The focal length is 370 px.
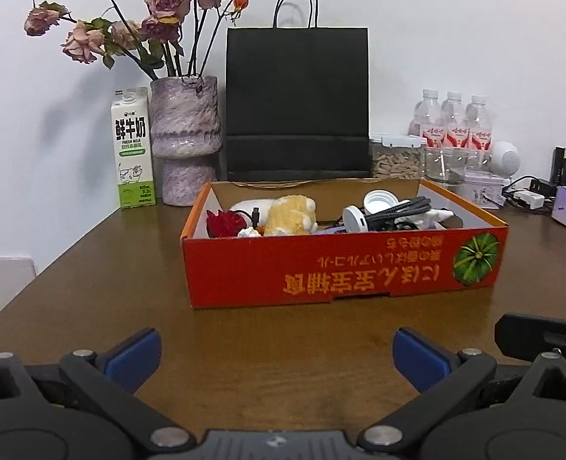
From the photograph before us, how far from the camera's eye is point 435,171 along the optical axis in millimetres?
656

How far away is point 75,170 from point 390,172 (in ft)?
2.29

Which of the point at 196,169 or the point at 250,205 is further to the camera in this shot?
the point at 196,169

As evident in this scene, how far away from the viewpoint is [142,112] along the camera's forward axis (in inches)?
24.86

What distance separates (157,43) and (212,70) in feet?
0.51

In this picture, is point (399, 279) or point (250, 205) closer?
point (399, 279)

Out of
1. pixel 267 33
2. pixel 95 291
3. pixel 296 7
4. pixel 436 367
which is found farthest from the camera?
pixel 296 7

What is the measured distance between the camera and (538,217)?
0.60 meters

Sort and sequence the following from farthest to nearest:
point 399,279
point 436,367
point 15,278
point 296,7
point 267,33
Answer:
1. point 15,278
2. point 296,7
3. point 267,33
4. point 399,279
5. point 436,367

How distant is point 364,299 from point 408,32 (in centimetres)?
62.1

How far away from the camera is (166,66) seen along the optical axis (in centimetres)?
57.7

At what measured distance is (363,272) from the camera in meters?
0.33

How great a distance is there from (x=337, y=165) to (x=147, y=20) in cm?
41.2

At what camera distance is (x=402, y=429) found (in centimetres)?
6.0

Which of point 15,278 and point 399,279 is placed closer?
point 399,279

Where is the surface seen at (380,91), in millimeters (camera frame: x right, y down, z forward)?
(206, -294, 715)

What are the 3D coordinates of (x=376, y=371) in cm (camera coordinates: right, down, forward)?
(6.9, 10.4, 24.8)

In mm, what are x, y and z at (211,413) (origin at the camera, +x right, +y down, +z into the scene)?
(-46, 119, 212)

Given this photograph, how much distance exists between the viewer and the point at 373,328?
29.9cm

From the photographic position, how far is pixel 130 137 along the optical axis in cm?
63.8

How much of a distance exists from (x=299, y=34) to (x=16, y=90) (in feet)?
2.29

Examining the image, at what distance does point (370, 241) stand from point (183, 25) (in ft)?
2.05

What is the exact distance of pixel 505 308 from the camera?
315 mm
